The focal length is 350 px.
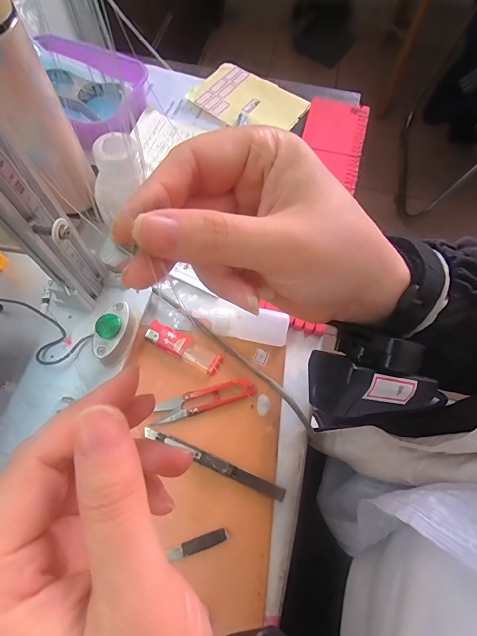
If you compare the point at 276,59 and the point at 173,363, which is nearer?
the point at 173,363

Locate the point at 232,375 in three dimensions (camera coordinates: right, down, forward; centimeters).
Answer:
(-0.6, 5.9, 36.1)

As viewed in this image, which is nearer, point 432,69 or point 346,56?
point 432,69

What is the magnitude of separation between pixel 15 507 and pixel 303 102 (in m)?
0.56

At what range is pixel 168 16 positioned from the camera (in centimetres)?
104.8

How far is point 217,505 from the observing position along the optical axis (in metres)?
0.31

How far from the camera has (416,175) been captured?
1.38 metres

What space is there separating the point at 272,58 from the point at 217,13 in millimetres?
424

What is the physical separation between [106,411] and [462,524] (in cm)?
19.3

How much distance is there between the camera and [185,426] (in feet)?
1.10

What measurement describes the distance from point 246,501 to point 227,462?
3.7 cm

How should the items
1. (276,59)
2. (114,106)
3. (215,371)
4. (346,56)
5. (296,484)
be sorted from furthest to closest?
(346,56)
(276,59)
(114,106)
(215,371)
(296,484)

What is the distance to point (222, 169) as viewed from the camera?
142 mm

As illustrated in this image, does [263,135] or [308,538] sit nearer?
[263,135]

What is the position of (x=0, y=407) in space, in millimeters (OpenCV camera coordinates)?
(-220, 83, 326)

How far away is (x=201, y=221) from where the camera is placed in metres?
0.12

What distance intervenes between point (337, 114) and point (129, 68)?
0.925ft

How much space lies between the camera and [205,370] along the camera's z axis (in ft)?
1.18

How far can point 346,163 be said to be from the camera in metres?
0.45

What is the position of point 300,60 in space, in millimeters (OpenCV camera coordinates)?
(226, -943, 1293)

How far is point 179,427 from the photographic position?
335 mm

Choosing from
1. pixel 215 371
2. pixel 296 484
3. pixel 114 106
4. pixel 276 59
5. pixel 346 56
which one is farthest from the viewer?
pixel 346 56

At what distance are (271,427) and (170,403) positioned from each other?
3.98 inches
